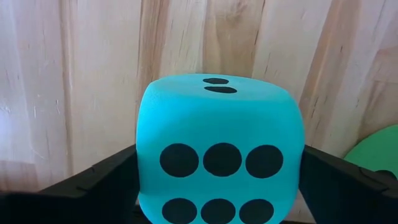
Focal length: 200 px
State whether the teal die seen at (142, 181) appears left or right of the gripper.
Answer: left
